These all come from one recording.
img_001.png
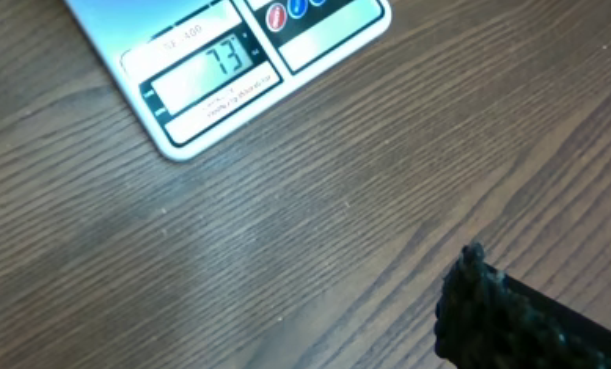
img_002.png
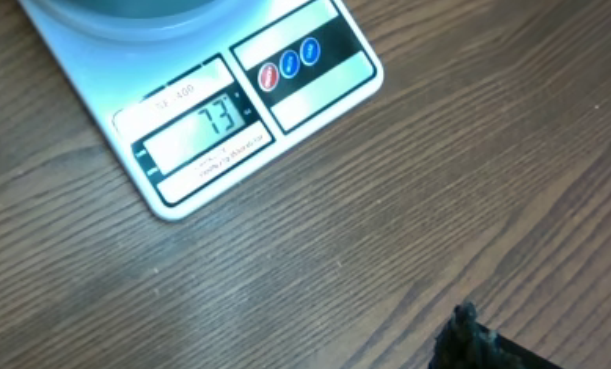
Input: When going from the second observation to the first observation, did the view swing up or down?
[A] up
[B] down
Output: [B]
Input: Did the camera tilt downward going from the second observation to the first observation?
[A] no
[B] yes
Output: [B]
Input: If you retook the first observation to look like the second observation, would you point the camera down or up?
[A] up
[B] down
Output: [A]
